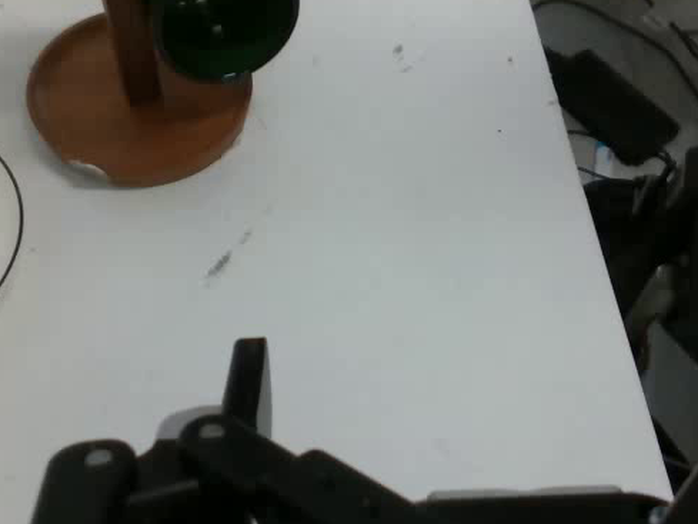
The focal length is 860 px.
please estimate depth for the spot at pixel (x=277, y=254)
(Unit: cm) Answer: Depth: 52.9 cm.
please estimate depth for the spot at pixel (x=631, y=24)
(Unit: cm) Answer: Depth: 141.2 cm.
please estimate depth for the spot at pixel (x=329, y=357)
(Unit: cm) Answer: Depth: 49.6 cm.
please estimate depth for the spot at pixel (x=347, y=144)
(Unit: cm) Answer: Depth: 57.9 cm.
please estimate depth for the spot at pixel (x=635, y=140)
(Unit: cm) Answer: Depth: 127.0 cm.
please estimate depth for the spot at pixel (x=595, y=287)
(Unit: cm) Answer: Depth: 53.8 cm.
